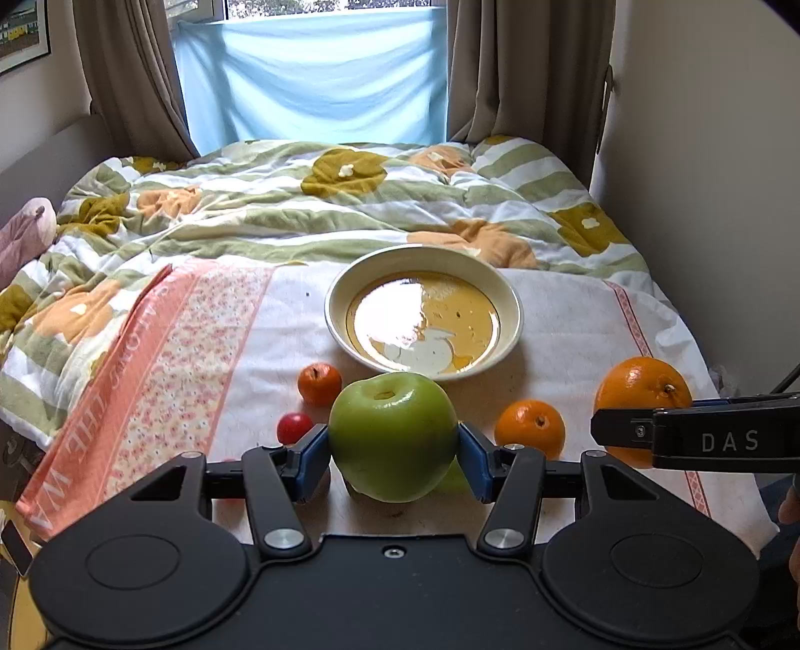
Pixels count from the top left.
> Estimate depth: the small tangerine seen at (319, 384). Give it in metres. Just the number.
0.316
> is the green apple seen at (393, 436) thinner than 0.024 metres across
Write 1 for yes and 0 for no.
0
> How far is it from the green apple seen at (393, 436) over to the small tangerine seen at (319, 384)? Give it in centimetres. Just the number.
20.2
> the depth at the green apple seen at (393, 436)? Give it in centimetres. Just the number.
12.4
